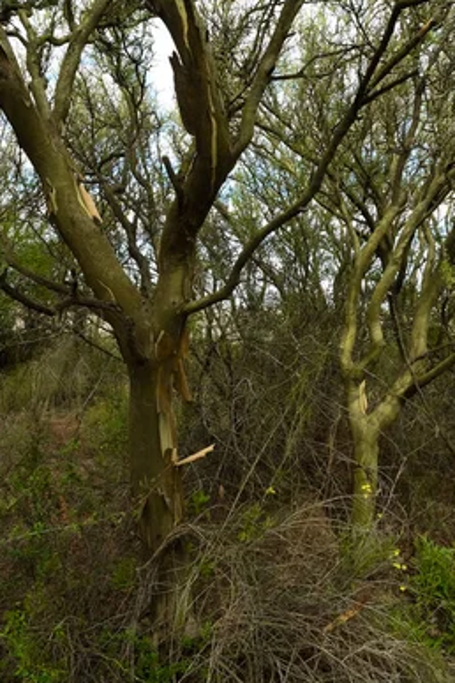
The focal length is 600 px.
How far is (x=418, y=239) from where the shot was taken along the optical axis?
743cm

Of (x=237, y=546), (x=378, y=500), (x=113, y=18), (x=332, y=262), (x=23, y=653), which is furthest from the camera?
(x=332, y=262)

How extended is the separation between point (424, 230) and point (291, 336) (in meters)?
1.92

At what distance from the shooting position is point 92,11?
139 inches

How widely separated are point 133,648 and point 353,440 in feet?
8.62

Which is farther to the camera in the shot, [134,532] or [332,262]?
[332,262]

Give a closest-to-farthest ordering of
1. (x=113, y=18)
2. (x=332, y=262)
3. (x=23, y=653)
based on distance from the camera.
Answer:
1. (x=23, y=653)
2. (x=113, y=18)
3. (x=332, y=262)

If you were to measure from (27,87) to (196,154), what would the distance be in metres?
0.97

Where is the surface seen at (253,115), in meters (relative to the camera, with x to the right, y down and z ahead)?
(0.12, -1.08, 2.83)

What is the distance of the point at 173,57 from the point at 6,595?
9.60ft

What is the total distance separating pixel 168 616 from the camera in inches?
124

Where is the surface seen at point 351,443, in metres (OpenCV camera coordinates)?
(1.13, 0.92, 5.44)

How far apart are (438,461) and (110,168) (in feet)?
15.0

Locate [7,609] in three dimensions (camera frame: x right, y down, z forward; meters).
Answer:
(-1.18, 1.44, 3.46)

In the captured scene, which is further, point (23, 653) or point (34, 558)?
point (34, 558)

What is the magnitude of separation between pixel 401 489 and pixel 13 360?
6.15 metres

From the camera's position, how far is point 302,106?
6398mm

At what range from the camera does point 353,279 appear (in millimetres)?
5273

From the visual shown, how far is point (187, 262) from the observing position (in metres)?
3.10

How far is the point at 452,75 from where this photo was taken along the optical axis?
16.8 feet

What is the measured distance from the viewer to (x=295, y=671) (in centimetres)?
292

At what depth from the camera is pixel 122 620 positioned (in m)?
3.17
